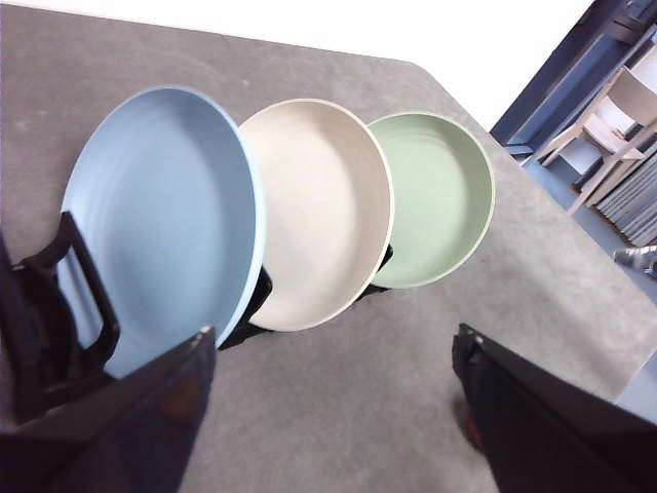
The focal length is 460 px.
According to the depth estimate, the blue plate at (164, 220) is 0.357 metres from the camera.
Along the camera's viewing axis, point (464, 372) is 0.125 metres out.
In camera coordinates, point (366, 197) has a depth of 0.377 metres.
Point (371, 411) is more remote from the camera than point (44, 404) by 0.116 metres.
